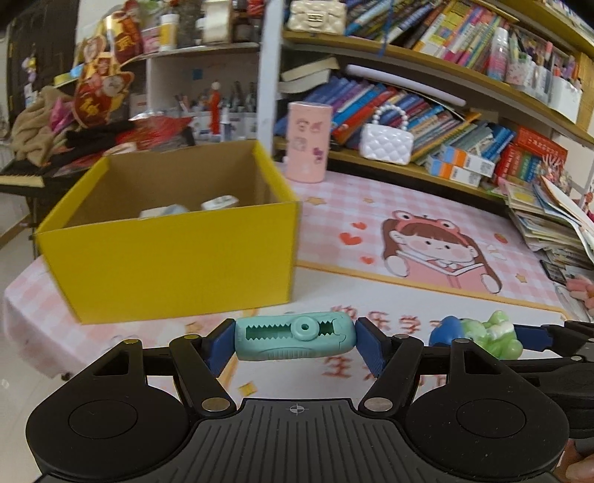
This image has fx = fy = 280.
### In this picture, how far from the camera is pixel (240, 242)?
8.7 in

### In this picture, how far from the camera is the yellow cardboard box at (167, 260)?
8.3 in

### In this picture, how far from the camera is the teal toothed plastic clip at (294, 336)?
4.9 in

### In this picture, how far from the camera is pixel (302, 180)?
21.4 in

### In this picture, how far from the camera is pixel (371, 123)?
23.3 in

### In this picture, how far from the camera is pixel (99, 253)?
7.3 in

